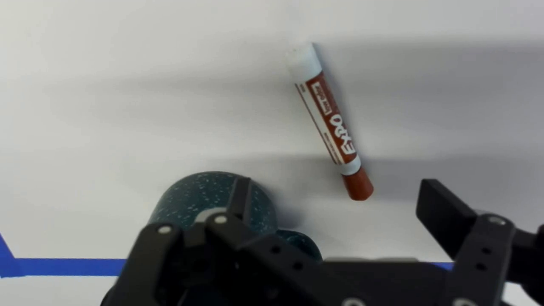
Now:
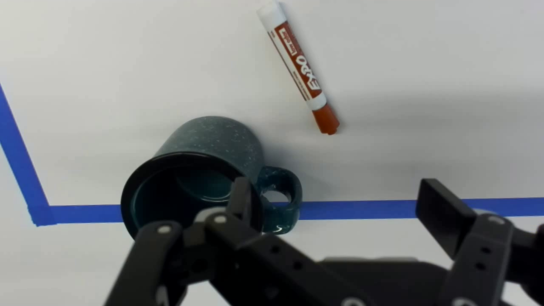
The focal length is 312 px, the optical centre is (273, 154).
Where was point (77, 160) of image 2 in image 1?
[48, 213]
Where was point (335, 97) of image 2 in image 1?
[372, 162]
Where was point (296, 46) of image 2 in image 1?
[331, 104]
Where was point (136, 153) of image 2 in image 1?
[121, 208]
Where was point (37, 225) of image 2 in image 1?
[2, 277]
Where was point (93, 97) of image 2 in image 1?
[65, 145]
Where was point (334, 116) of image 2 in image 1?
[369, 182]
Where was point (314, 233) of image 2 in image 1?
hidden
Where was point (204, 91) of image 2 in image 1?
[208, 145]
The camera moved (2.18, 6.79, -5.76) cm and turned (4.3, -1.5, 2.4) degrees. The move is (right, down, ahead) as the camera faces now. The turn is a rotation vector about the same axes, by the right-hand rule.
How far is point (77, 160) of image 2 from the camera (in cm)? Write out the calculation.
Match in image 1: (48, 213)
Lens distortion: small
Corrected for the turn = (48, 213) rotated by (-4.3, 1.5, -2.4) degrees = (59, 246)
Shift in y = 246 - 160 = 86 px
Pixels from centre = 246 - 154 = 92 px
Depth = (focal length * move down - pixels from centre * move ahead) / shift = (312 * 6.79 - 92 * (-5.76)) / 86 = (2118.48 - (-529.92)) / 86 = 2648.4 / 86 = 30.8 cm
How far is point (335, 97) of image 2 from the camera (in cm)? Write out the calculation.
Match in image 1: (372, 162)
Lens distortion: small
Corrected for the turn = (372, 162) rotated by (-4.3, 1.5, -2.4) degrees = (382, 181)
Shift in y = 181 - 97 = 84 px
Pixels from centre = 181 - 154 = 27 px
Depth = (focal length * move down - pixels from centre * move ahead) / shift = (312 * 6.79 - 27 * (-5.76)) / 84 = (2118.48 - (-155.52)) / 84 = 2274 / 84 = 27.1 cm
